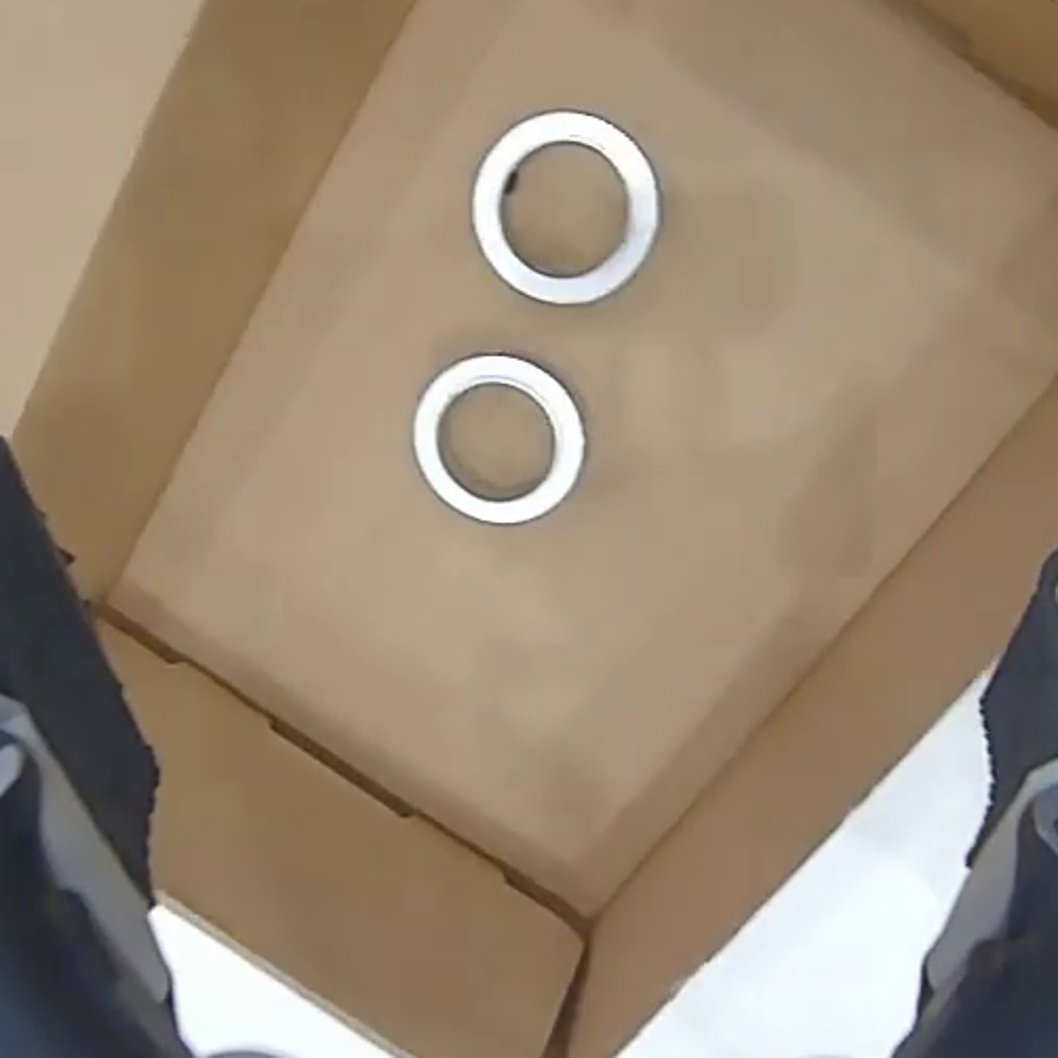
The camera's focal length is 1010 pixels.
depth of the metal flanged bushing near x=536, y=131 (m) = 0.263
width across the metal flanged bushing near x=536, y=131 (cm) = 5.0
